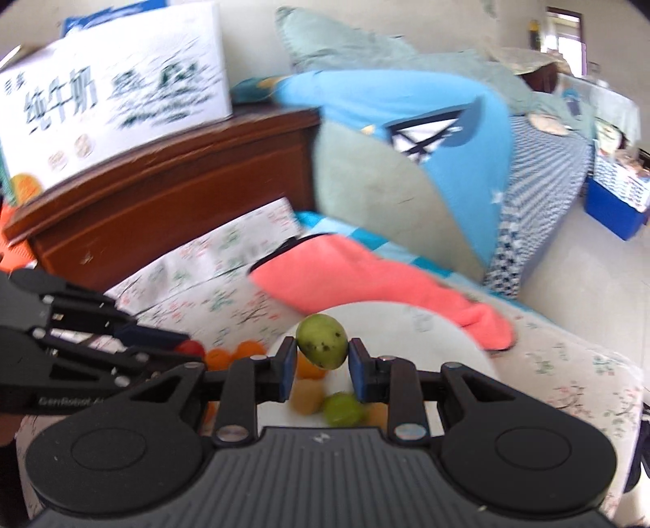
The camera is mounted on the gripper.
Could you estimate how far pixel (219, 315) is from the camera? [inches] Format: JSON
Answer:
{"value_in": 12.9}
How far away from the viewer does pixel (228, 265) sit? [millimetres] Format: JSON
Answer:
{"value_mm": 400}
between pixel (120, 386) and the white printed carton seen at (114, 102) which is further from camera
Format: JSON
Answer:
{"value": "white printed carton seen at (114, 102)"}
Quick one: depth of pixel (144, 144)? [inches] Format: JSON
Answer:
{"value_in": 13.5}
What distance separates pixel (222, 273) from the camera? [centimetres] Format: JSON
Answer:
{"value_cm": 39.4}
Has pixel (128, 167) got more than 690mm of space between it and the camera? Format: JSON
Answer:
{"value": false}
